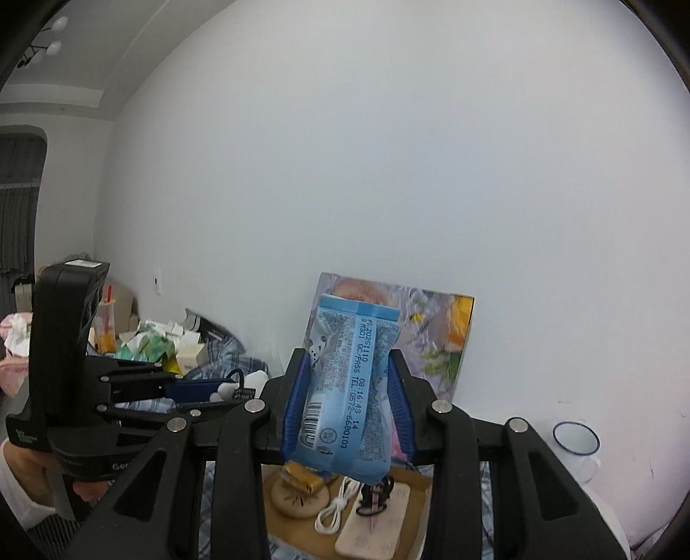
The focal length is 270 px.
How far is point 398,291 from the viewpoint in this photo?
17.93 inches

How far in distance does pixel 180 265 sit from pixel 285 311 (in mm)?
520

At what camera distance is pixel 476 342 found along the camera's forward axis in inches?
17.24

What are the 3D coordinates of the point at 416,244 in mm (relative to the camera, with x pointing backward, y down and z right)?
(-478, -82, 134)

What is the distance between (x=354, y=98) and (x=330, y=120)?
7.9 cm

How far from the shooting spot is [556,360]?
0.365 metres

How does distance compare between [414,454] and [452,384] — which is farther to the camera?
[452,384]

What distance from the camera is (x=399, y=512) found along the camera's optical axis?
0.251 meters

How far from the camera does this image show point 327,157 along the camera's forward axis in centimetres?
54.4

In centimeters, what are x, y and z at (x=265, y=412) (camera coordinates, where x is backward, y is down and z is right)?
(-7.1, 3.7, -2.4)

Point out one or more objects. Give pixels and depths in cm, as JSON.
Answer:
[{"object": "blue tissue pack", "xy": [349, 383], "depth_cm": 8.7}]

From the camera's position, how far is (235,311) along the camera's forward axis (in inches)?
27.50

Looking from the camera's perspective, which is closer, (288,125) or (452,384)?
(452,384)

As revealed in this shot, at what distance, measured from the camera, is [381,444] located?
0.267 feet

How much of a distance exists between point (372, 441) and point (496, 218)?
458 millimetres

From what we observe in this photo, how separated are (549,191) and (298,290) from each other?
0.571 meters

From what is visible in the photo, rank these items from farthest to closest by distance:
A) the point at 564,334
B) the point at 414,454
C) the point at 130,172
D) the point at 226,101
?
the point at 130,172 > the point at 226,101 > the point at 564,334 > the point at 414,454

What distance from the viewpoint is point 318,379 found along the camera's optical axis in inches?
3.60
